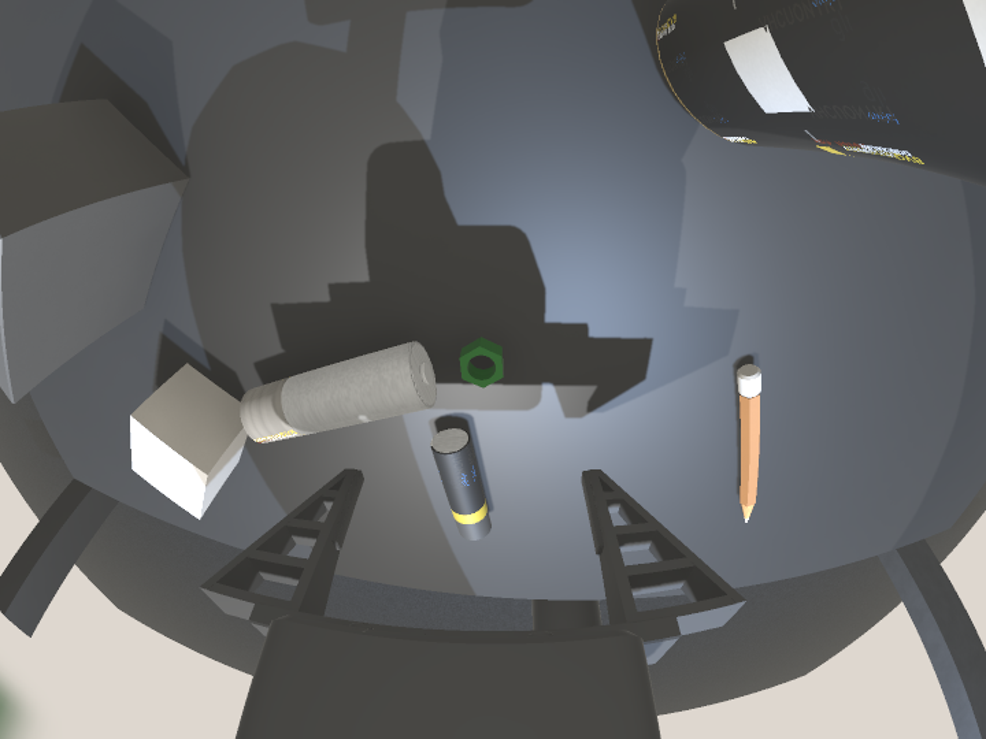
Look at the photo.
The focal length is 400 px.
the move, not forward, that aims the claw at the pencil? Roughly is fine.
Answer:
Right: 11 centimetres and up: 0 centimetres
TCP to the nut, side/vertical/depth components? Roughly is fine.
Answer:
Right: 0 centimetres, up: 3 centimetres and forward: 2 centimetres
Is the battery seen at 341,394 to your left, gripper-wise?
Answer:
Yes
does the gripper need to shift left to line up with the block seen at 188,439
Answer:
Yes
